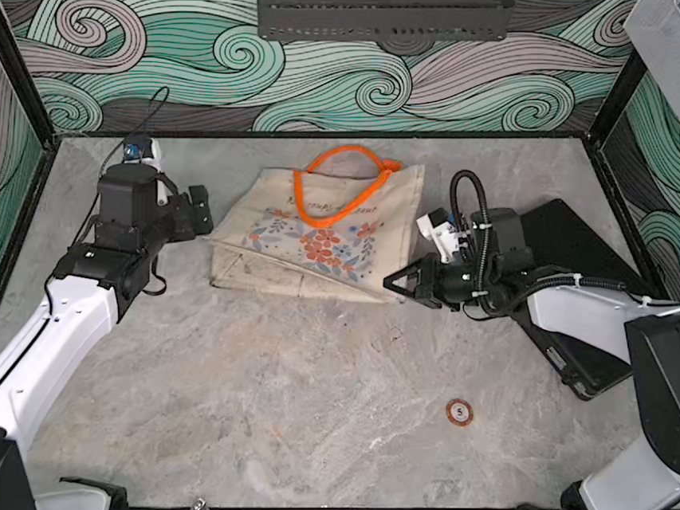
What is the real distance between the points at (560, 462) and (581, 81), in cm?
73.7
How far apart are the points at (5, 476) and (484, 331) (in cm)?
74.9
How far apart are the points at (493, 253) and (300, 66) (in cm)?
56.0
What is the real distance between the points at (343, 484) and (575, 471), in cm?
32.7
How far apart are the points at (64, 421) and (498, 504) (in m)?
0.626
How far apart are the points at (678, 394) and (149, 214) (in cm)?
53.0
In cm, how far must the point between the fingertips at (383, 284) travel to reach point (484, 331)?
19.8
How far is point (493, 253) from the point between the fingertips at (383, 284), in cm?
20.6
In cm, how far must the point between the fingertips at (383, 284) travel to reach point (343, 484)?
28.7
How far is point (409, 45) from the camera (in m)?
1.125
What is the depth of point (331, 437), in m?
0.844
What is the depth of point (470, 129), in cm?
127.1
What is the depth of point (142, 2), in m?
1.048
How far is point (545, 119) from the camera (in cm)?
126.2
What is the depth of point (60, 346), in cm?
50.4
